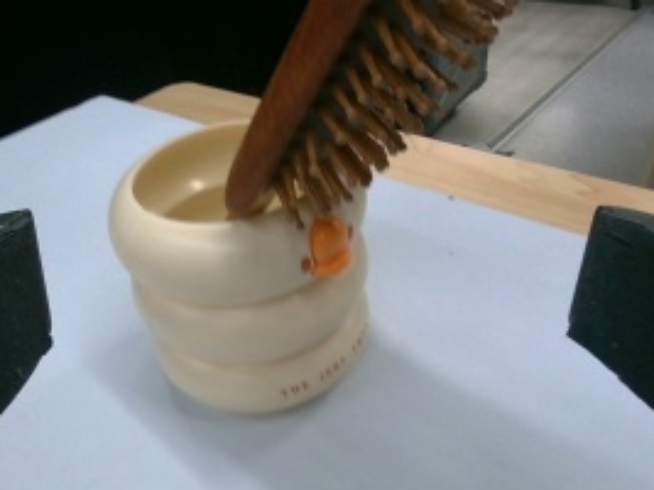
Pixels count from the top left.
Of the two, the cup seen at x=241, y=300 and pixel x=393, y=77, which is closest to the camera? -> Pixel x=393, y=77.
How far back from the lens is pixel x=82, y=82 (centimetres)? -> ~117.6 cm.
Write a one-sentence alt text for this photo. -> A wooden hairbrush leans in a cream ringed cup with an orange beak-like bump, on a pale blue surface between two dark gripper fingers.
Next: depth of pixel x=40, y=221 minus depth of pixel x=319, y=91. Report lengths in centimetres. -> ~22.5 cm.
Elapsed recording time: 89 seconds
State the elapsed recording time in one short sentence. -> The elapsed recording time is 89 seconds.
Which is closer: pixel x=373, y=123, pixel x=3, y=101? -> Pixel x=373, y=123.
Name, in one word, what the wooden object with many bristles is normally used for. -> Brushing
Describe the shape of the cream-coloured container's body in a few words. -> Round, with stacked bulging rings
